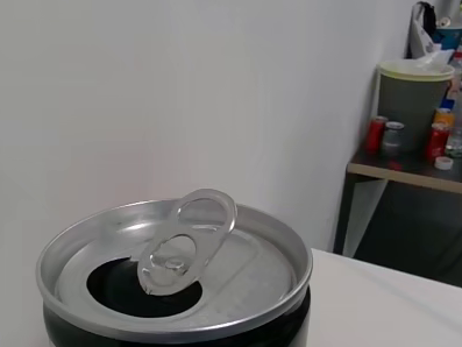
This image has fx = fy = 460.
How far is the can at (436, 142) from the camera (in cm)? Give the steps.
Physical span ≈ 11.2 cm
Opposite edges: (432, 162), (441, 123)
Span in pixels = sqrt((441 - 432)^2 + (162 - 123)^2) = 40 px
Depth = focal length * physical span / span in pixels = 460 * 11.2 / 40 = 128.8 cm
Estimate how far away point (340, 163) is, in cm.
127.0
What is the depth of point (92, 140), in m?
0.357
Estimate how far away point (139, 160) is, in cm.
41.9
